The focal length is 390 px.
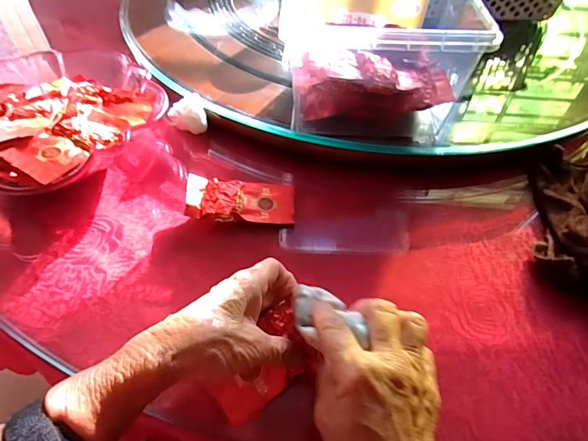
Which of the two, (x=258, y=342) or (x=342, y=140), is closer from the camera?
(x=258, y=342)

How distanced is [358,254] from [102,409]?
418 millimetres

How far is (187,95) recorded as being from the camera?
0.464 meters

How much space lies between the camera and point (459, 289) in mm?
367

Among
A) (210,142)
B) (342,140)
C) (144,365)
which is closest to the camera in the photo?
(144,365)

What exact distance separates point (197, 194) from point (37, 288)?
169 mm

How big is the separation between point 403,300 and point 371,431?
0.165m

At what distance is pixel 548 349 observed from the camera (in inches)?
12.91

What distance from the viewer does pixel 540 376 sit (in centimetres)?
31.4

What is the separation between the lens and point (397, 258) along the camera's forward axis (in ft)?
1.295

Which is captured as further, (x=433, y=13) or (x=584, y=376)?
(x=433, y=13)

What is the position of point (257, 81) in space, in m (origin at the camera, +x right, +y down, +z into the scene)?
(-0.047, -0.178, 0.496)

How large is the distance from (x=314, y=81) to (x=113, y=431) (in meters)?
0.347

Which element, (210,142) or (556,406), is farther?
(210,142)

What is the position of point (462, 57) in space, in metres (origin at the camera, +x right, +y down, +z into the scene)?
(0.285, -0.277, 0.654)

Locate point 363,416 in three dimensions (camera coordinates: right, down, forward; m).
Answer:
(0.040, 0.113, 0.222)

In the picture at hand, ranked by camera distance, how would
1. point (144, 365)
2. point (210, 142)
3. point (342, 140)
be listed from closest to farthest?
1. point (144, 365)
2. point (342, 140)
3. point (210, 142)

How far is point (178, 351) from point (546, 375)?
29.2 centimetres

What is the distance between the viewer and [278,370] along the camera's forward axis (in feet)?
1.001

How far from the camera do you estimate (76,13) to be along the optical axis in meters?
1.546

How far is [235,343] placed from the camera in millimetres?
247

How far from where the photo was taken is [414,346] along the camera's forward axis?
0.261m

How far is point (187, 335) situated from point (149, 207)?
231 millimetres
